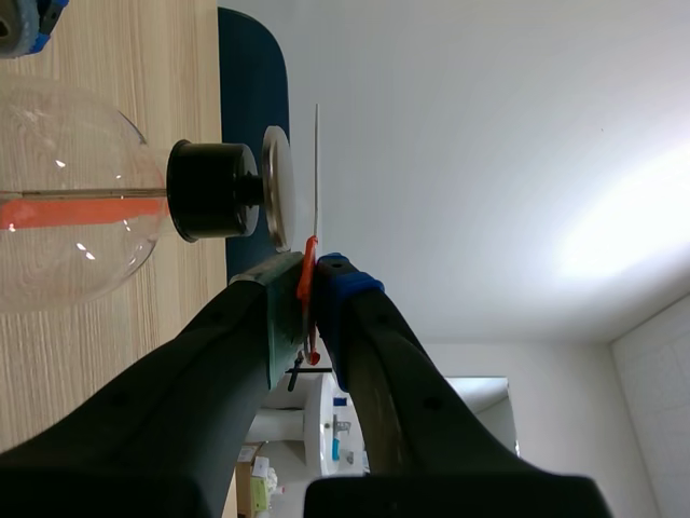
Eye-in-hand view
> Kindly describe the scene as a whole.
The photograph appears sideways and shows a dark gripper holding a thin rod with a red end. A clear glass vessel with a black neck and a round metallic disc stands out against a light wood-grain surface. White walls, a bright patch of light and a white basin are visible in the background.
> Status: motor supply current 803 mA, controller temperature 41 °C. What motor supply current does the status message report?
The reported motor supply current is 803 mA.
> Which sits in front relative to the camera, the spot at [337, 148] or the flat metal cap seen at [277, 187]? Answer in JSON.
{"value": "flat metal cap seen at [277, 187]"}
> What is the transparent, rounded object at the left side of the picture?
It is a clear glass vessel with a black neck, lying sideways in the frame.
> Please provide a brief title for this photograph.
Gripper Holding a Thin Rod Beside Glassware
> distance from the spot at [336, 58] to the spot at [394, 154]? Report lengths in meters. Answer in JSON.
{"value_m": 0.36}
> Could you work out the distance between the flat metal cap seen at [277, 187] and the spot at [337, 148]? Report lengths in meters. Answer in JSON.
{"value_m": 1.18}
